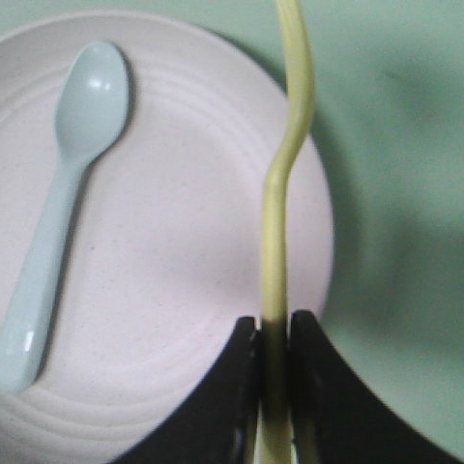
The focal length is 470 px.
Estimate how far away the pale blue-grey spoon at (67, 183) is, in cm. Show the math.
Actual size ~ 16.0 cm
Edge pixels: (0, 387), (114, 46)
Size in pixels = sqrt((114 - 0)**2 + (387 - 46)**2) = 360 px
Depth = focal length * actual size / size in pixels = 470 * 16.0 / 360 = 20.9 cm
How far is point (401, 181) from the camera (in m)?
0.22
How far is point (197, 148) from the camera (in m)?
0.22
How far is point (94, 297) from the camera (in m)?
0.22
